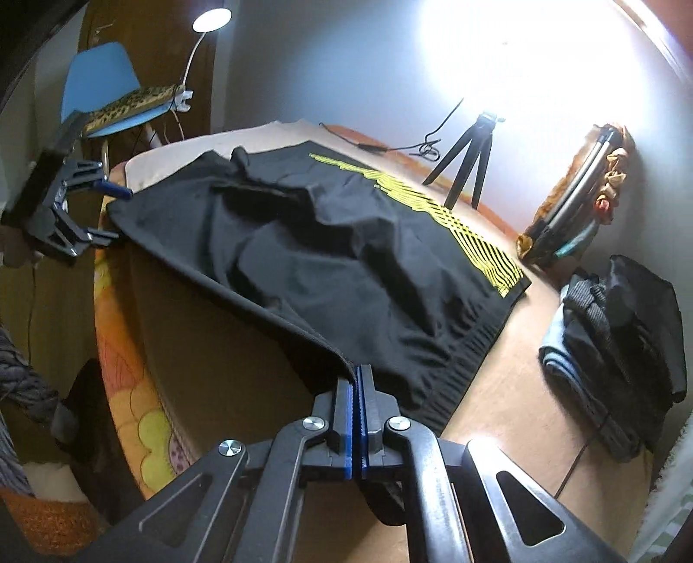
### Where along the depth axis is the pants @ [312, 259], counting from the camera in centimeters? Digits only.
25

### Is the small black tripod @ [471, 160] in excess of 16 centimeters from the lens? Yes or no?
yes

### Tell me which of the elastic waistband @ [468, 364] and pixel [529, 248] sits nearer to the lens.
elastic waistband @ [468, 364]

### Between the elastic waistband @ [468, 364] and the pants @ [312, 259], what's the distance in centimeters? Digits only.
17

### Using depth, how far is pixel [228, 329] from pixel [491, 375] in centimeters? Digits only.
23

